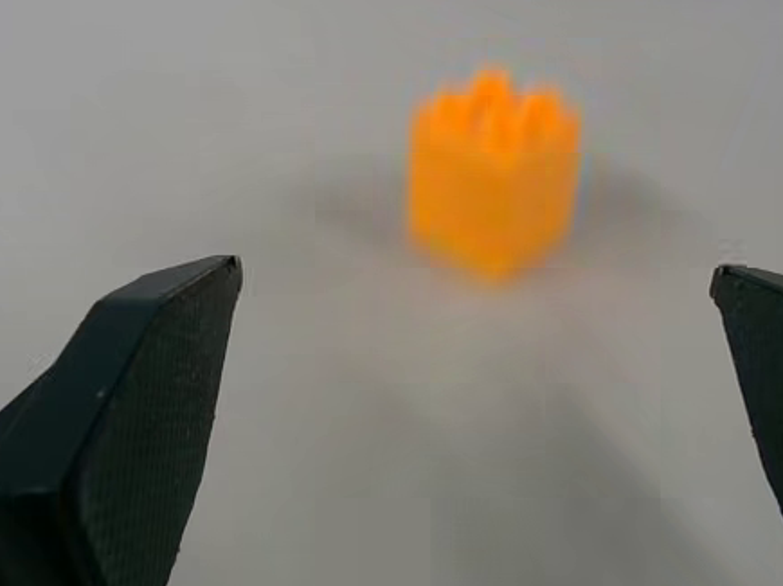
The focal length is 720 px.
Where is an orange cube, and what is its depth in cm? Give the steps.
Pixel: (494, 173)
Edge pixels: (408, 172), (579, 179)
Size in pixels = sqrt((579 - 408)^2 + (179 - 172)^2) = 171 px
Actual size ≈ 4.9 cm
Distance from the camera = focal length * actual size / size in pixels = 720 * 4.9 / 171 = 20.6 cm
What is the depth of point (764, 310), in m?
0.091
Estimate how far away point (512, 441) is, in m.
0.153
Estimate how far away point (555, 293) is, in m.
0.191
